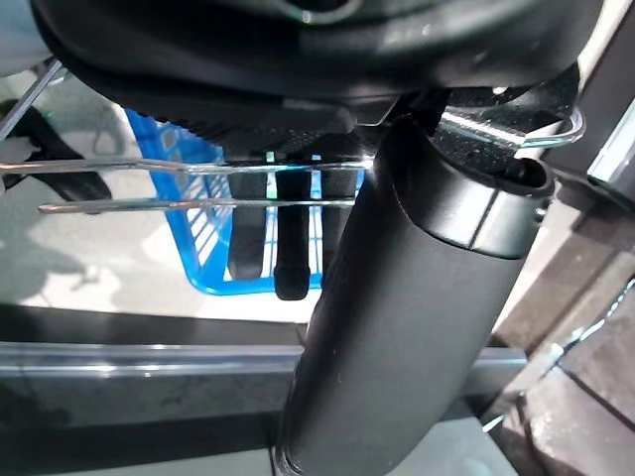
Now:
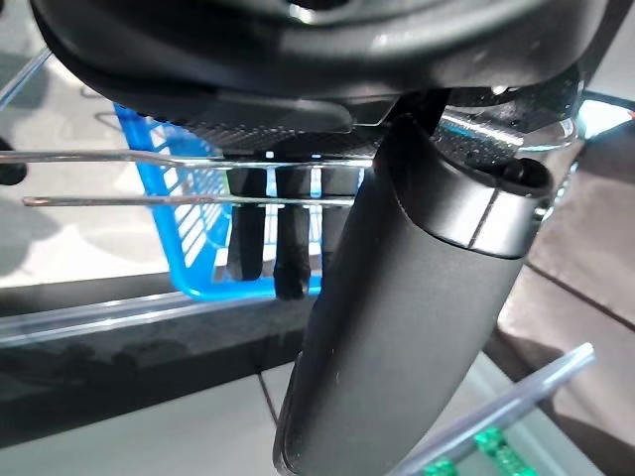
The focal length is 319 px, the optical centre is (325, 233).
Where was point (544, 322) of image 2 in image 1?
[586, 448]
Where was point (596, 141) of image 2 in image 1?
out of view
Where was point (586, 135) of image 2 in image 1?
out of view
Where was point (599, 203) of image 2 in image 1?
out of view
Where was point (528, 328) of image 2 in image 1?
[567, 451]
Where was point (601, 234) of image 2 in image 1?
out of view
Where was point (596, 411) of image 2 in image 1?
out of view
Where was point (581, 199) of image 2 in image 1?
out of view
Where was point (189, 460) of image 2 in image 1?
out of view
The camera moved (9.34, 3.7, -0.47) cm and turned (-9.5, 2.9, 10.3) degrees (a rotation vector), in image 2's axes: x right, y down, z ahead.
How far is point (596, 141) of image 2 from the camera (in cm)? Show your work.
Match in image 1: out of view, so can't triangulate
Estimated depth ≈ 97.5 cm
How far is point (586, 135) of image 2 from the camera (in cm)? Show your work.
Match in image 1: out of view, so can't triangulate
Estimated depth ≈ 97.5 cm
